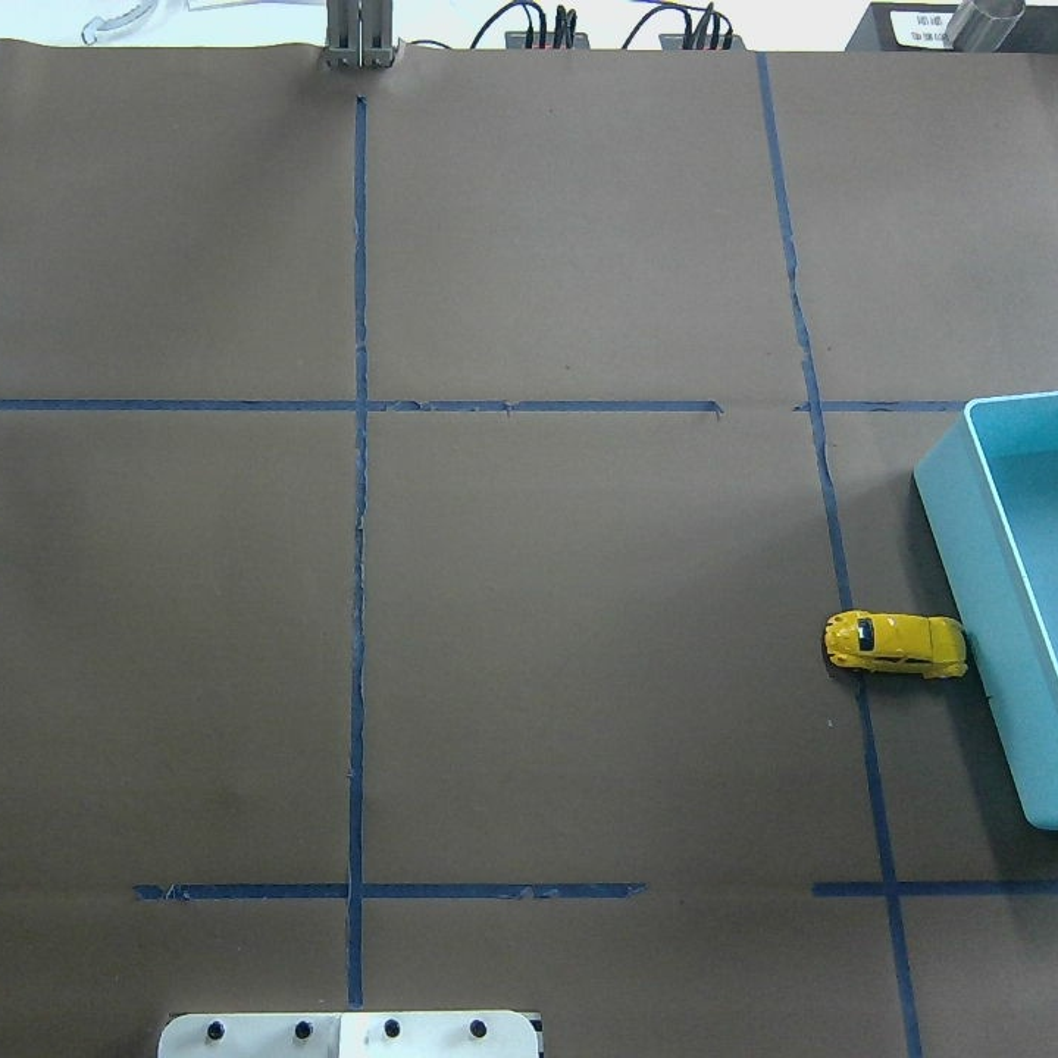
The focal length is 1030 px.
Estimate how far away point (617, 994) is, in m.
0.73
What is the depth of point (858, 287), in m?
0.94
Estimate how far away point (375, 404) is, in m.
0.90
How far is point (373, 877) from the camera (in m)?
0.76
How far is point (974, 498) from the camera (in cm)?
79.0
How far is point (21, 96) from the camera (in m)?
1.01
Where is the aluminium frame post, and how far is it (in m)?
(357, 33), 0.990 m
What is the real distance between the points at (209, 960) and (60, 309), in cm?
56.8
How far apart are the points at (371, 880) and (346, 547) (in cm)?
26.3
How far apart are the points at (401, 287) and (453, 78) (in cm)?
25.1
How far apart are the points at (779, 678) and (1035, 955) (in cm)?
25.8
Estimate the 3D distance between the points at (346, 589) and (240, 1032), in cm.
33.1
